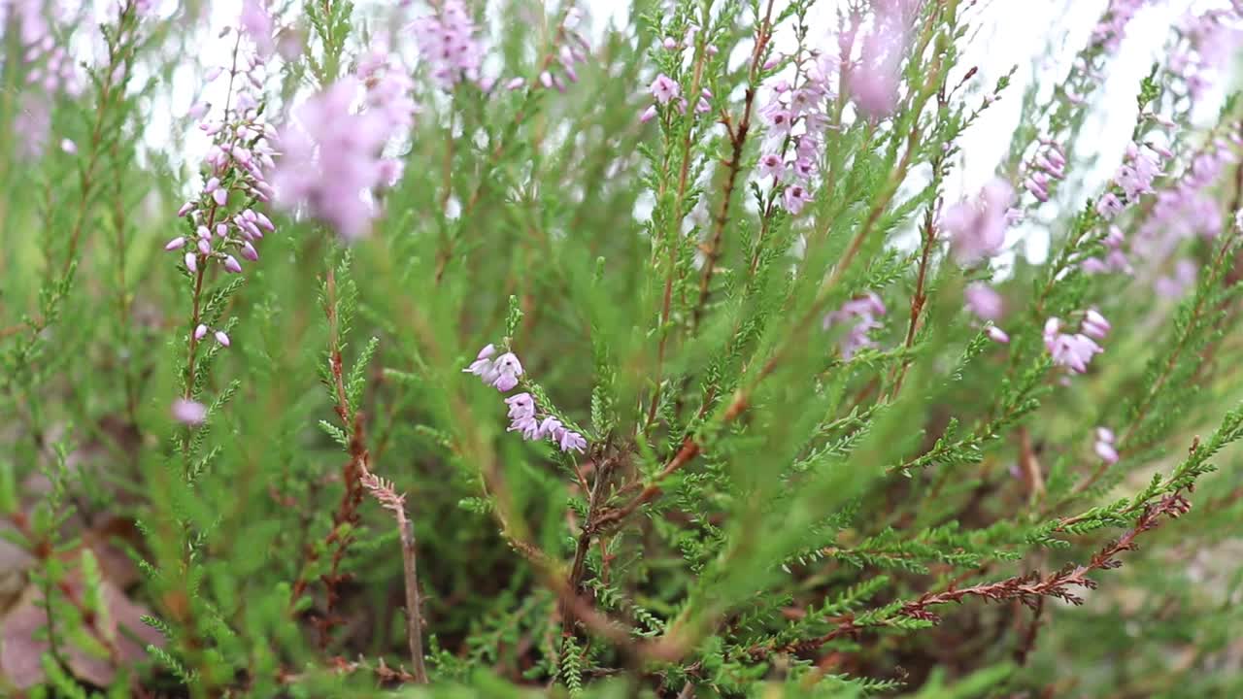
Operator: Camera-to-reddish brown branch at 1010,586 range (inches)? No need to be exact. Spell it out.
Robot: Nine inches.
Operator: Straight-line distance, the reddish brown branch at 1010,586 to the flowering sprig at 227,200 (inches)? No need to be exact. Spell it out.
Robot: Eight inches.
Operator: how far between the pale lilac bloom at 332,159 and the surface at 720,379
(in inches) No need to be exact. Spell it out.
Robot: Four inches.
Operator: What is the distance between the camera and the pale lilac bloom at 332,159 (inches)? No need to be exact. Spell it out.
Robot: Six inches.
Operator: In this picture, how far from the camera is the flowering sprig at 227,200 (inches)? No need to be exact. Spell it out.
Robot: Ten inches.
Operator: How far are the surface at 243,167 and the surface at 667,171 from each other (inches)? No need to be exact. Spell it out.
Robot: Four inches.
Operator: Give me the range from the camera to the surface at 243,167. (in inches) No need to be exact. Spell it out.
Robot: Ten inches.
